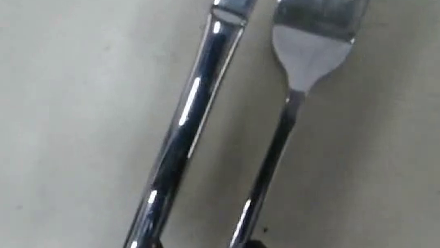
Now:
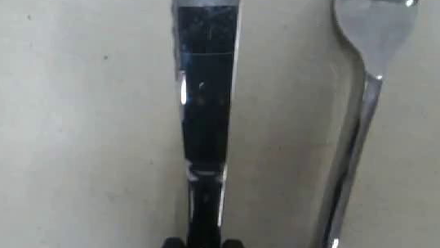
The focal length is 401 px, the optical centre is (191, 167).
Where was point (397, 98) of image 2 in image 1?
out of view
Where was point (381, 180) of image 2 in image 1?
[432, 72]
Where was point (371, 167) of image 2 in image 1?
[423, 56]
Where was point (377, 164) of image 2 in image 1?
[431, 53]
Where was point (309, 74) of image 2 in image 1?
out of view
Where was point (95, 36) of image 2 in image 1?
out of view
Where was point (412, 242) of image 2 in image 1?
out of view
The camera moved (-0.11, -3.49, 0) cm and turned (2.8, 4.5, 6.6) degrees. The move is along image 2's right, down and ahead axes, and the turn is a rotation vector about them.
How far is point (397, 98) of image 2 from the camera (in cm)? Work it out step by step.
Same point in image 1: out of view, so can't triangulate
Estimated depth ≈ 12.6 cm
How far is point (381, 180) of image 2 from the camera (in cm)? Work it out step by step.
Same point in image 1: (432, 72)
Lens distortion: small
Corrected for the turn = (432, 72) rotated by (-2.8, -4.5, -6.6) degrees = (378, 72)
Shift in y = 72 - 180 = -108 px
Pixels from centre = 72 - 167 = -95 px
Depth = (focal length × move down - pixels from centre × move ahead) / shift = (401 × (-3.49) - (-95) × 0) / (-108) = (-1399.49 - 0) / (-108) = -1399.49 / (-108) = 13.0 cm
